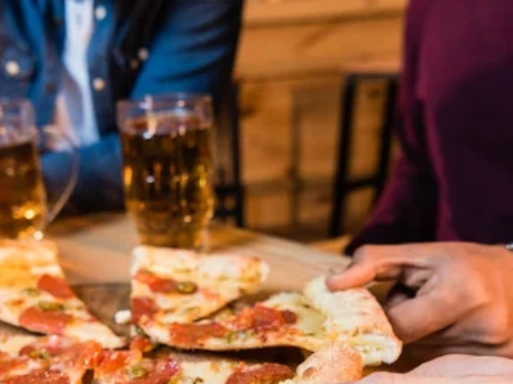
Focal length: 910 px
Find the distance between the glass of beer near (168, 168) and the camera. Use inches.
29.0 in
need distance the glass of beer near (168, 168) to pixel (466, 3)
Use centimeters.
26.7 cm
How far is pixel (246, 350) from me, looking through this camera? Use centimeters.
60.1 cm
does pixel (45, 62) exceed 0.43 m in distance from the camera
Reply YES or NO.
YES
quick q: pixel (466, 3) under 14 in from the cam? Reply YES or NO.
NO
